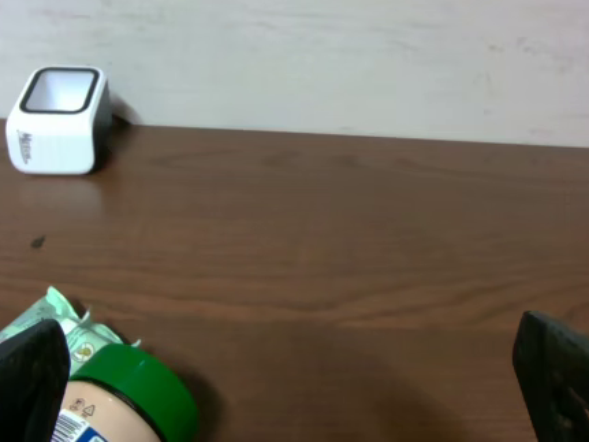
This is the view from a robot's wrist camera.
In the tool frame, what's the up/down move from the current aim to the jar?
a) down: 9.3 cm
b) up: 9.3 cm
a)
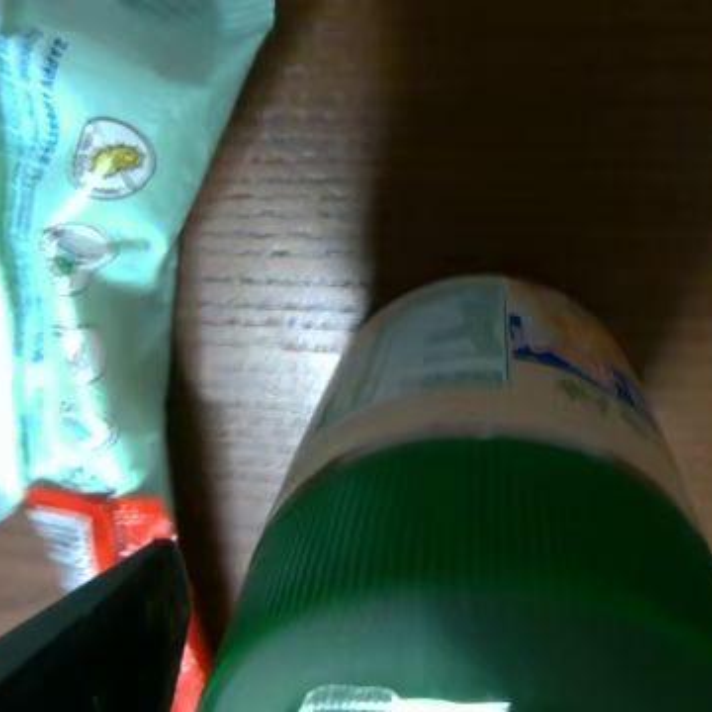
In the tool frame, what's the up/down move from the current aim to the green-topped container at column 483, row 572?
a) up: 2.5 cm
b) down: 2.5 cm
a)
